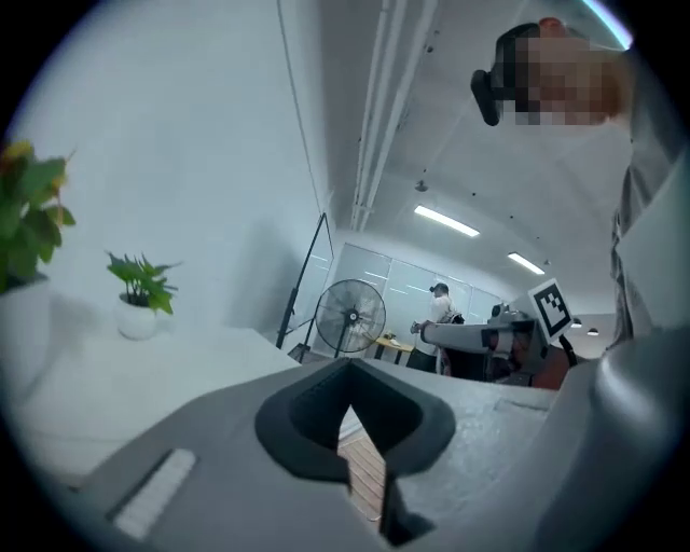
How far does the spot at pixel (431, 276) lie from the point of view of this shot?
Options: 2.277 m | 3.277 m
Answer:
3.277 m
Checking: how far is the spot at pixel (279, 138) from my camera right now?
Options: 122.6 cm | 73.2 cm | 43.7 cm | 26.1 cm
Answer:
73.2 cm
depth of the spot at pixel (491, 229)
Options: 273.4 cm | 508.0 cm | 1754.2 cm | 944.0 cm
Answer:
273.4 cm
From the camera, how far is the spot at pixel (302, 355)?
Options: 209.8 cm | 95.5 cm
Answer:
209.8 cm
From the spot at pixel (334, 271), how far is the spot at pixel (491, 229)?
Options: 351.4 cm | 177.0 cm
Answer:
351.4 cm
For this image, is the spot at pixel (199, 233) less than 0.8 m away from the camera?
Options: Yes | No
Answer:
Yes
